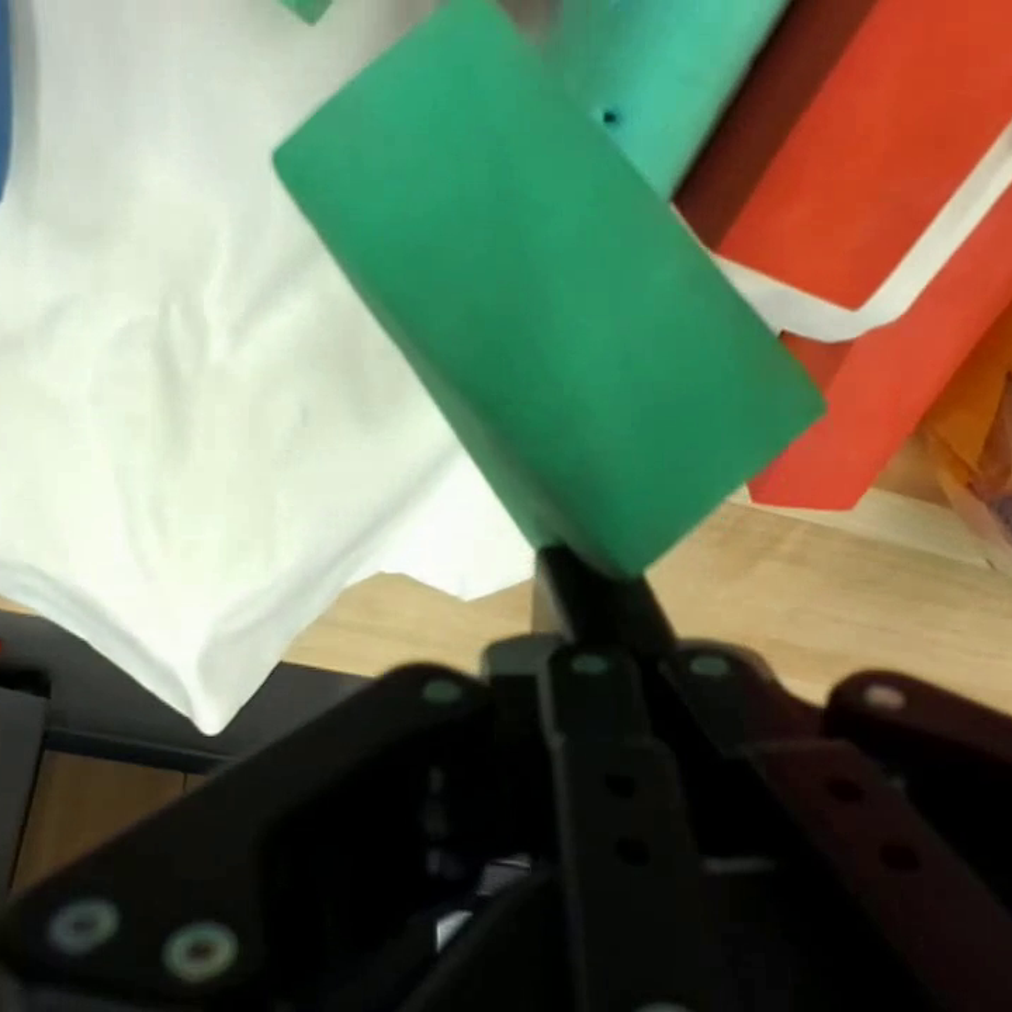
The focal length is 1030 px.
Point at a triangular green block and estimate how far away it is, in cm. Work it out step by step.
Pixel: (548, 280)
Opposite edges: (356, 78), (712, 511)
Size in pixels = sqrt((712 - 356)^2 + (511 - 78)^2) = 561 px
True size ≈ 7.7 cm
Distance from the camera = focal length * true size / size in pixels = 1030 * 7.7 / 561 = 14.1 cm
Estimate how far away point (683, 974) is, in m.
0.071
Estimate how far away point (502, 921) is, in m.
0.087
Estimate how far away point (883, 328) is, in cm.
28.5
